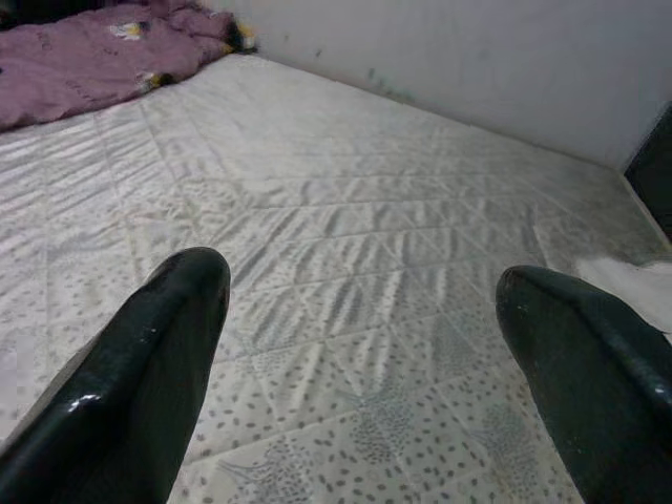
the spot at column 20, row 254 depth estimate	53.5 centimeters
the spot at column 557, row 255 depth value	83.3 centimeters
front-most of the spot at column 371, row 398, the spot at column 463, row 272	the spot at column 371, row 398
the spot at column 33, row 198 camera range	62.6 centimeters
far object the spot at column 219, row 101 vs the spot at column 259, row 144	the spot at column 219, row 101
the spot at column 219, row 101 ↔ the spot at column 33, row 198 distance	55.6 centimeters
